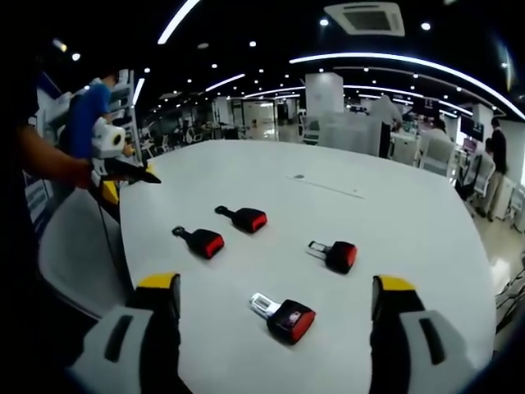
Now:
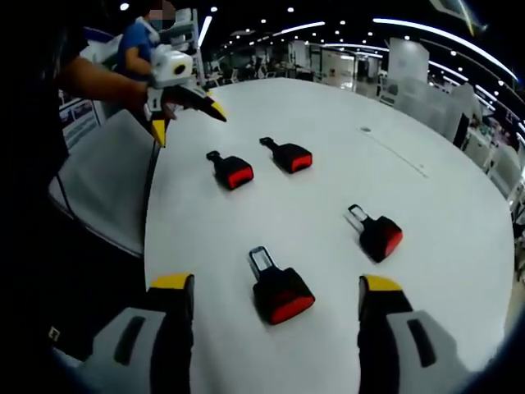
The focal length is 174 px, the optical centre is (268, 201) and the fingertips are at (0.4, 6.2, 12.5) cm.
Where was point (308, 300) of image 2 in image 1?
[311, 314]
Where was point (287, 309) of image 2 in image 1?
[299, 327]
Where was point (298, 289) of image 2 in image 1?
[301, 310]
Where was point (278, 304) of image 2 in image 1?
[291, 326]
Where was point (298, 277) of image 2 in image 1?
[296, 303]
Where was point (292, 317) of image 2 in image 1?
[304, 333]
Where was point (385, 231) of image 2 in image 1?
[342, 251]
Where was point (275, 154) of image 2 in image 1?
[234, 220]
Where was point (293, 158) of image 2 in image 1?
[252, 220]
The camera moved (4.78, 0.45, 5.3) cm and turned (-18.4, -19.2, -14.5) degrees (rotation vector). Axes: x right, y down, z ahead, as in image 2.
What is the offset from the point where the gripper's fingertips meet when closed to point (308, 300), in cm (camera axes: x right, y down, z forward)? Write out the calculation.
In image 1: (311, 314)
Lens distortion: too large to triangulate
Depth by eye ≈ 13.8 cm
Right of the camera ≈ 3.7 cm
Down from the camera ≈ 9.0 cm
Offset = (right, down, depth) - fingertips = (3.7, 9.0, 13.8) - (0.4, 6.2, 12.5) = (3.3, 2.8, 1.3) cm
Between the fingers? no
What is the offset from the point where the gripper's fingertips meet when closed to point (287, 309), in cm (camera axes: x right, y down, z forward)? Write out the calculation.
In image 1: (299, 327)
Lens distortion: too large to triangulate
Depth by eye ≈ 13.2 cm
Right of the camera ≈ 1.7 cm
Down from the camera ≈ 9.5 cm
Offset = (right, down, depth) - fingertips = (1.7, 9.5, 13.2) - (0.4, 6.2, 12.5) = (1.3, 3.3, 0.7) cm
Between the fingers? no
